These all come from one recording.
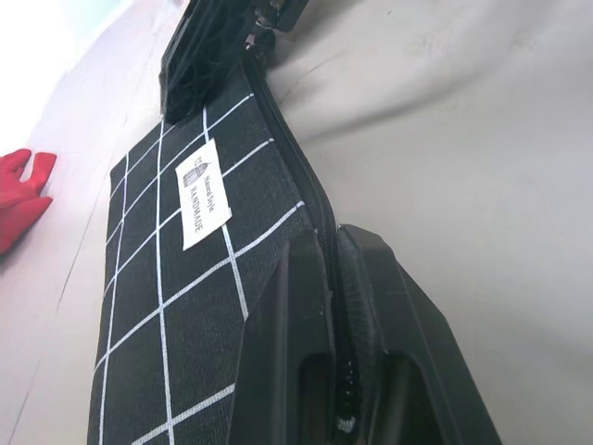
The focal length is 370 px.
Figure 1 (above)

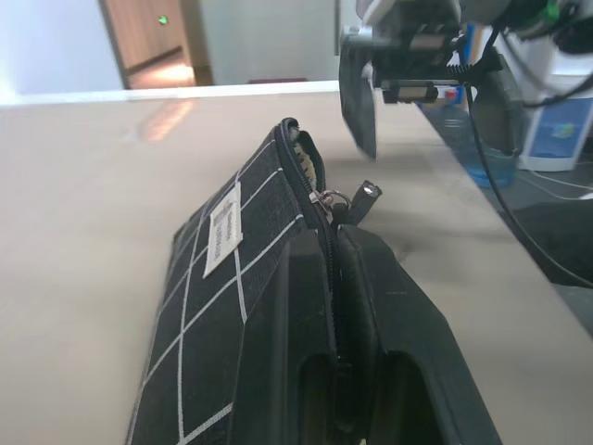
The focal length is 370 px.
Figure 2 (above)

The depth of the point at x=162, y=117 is fifty-eight centimetres.
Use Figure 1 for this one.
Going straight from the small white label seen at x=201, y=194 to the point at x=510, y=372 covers twelve centimetres.
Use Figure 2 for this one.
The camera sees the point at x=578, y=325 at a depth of nineteen centimetres.
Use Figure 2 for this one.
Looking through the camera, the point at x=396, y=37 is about twenty-two centimetres away.
